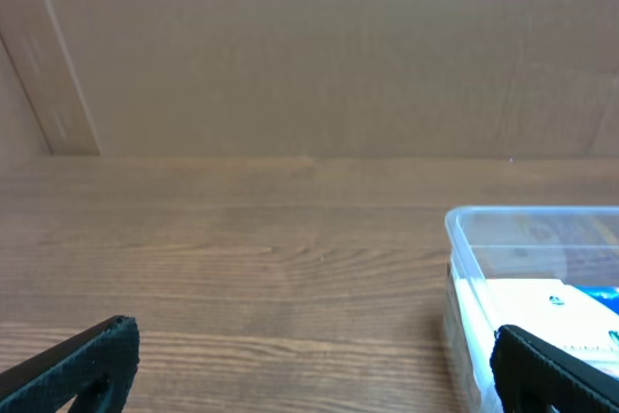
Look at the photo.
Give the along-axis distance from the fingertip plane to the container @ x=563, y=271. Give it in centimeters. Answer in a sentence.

Along the gripper's pointing direction, the container @ x=563, y=271 lies ahead of the fingertips by 17.6cm.

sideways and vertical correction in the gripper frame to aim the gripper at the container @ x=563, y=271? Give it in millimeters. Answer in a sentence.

To line the gripper up with the container @ x=563, y=271 in its own frame, it should move 202mm to the right and 106mm down.

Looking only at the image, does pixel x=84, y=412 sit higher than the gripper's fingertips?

No.

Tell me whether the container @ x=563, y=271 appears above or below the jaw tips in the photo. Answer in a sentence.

The container @ x=563, y=271 appears above the jaw tips in the photo.

